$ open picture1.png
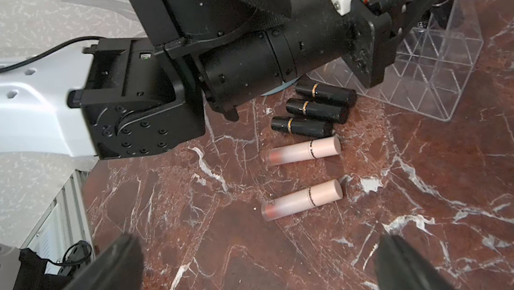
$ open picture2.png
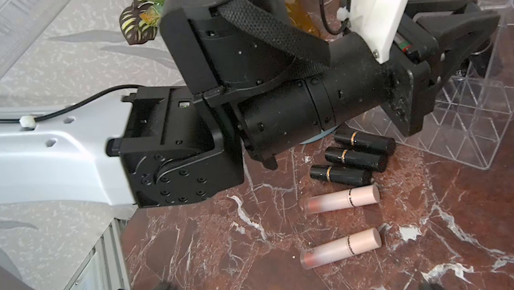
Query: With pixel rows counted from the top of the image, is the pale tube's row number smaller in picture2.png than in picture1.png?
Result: No.
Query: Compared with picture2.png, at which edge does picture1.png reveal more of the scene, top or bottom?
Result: Bottom.
